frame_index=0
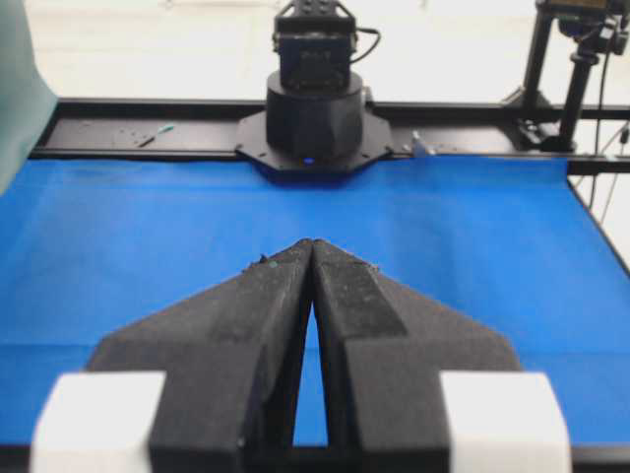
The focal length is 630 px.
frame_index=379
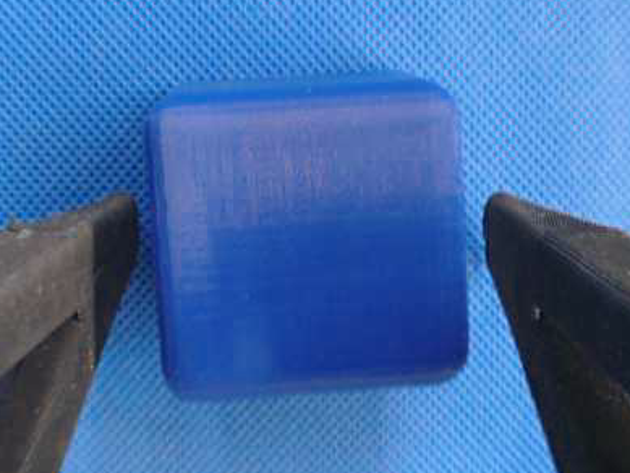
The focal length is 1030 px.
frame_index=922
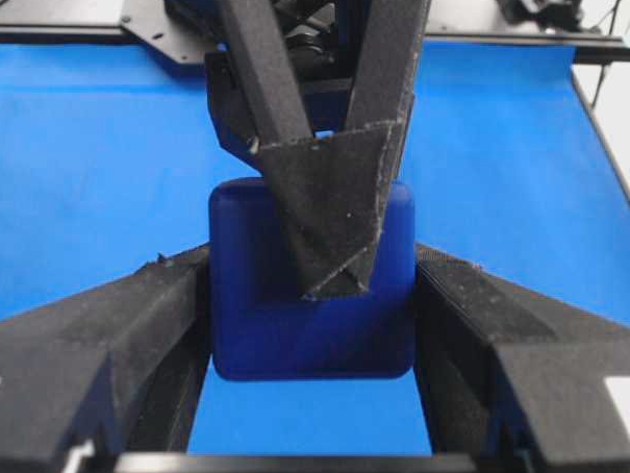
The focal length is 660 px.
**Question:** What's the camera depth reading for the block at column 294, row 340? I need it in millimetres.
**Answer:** 147

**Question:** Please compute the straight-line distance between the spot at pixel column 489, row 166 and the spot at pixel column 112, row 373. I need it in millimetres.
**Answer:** 479

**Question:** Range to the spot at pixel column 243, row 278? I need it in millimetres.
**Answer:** 145

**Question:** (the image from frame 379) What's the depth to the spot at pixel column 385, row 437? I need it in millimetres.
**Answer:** 186

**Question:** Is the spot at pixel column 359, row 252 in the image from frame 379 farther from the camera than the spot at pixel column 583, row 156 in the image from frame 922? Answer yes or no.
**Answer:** No

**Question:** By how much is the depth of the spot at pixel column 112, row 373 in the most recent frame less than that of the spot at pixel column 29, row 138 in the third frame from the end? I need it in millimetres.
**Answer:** 719

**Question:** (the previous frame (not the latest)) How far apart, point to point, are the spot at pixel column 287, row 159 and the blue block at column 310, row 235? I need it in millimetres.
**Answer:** 11

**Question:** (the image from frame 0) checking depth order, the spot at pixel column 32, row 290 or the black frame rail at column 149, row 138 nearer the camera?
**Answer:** spot at pixel column 32, row 290

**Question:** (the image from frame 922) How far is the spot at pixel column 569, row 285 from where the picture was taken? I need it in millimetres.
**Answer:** 464

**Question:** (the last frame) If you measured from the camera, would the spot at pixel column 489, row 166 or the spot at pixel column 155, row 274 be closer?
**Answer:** spot at pixel column 155, row 274

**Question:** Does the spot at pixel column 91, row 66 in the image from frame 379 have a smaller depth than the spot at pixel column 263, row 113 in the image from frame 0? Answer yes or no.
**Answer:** Yes

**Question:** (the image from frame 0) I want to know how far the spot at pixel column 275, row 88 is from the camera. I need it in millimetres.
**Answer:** 749

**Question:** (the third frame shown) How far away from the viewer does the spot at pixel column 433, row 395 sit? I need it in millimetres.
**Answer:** 132

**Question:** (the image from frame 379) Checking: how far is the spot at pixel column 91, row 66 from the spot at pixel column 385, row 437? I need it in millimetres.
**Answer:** 83

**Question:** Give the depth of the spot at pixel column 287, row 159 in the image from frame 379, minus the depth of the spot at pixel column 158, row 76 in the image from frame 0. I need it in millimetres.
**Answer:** -2341

